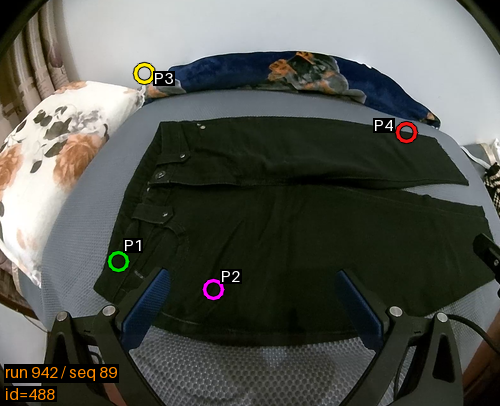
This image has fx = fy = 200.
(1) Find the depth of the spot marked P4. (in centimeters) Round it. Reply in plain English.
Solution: The depth is 39 cm.
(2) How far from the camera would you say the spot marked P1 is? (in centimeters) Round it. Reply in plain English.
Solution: I'd say 21 cm.
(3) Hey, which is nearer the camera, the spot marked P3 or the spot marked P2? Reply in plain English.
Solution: It looks like the spot marked P2 is nearer.
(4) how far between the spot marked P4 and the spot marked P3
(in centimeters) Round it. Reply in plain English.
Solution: ~88 cm
